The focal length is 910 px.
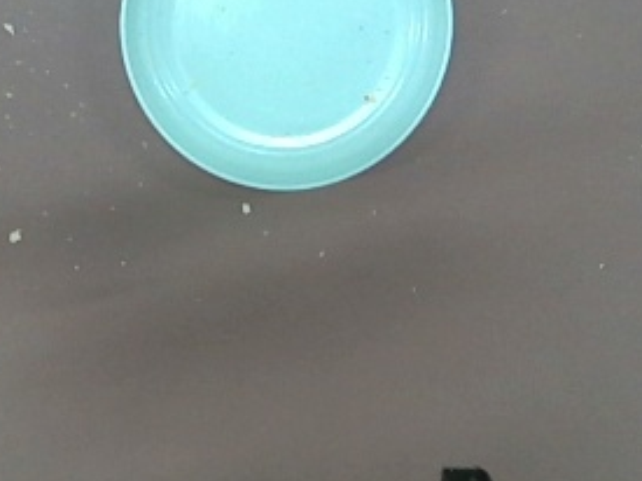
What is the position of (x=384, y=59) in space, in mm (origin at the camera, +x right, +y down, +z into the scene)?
(38, -112, 559)

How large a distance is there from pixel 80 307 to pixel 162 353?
2.47 inches

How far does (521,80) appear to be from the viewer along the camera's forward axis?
57.7cm

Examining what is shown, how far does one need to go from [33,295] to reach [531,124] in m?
0.341

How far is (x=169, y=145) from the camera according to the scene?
1.866ft

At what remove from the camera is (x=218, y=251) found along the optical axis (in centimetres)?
59.1

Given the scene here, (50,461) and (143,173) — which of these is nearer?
(143,173)

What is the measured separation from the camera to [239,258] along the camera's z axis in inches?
23.39

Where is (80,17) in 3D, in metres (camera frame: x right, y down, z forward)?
(-0.149, -0.138, 0.539)

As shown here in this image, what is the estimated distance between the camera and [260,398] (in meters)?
0.624

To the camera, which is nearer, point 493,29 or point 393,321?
point 493,29

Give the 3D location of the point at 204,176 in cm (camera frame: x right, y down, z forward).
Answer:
(-7.5, -4.1, 57.6)

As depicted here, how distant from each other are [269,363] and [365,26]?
0.231 meters

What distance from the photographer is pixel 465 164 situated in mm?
590

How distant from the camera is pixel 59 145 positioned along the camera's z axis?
562 mm

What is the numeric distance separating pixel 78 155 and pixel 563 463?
39.2 cm

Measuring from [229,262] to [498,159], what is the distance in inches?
7.29

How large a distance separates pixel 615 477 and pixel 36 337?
409 millimetres

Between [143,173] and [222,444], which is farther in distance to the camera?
[222,444]

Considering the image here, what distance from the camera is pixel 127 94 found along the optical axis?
21.91 inches

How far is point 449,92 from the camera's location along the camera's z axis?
57.5 cm
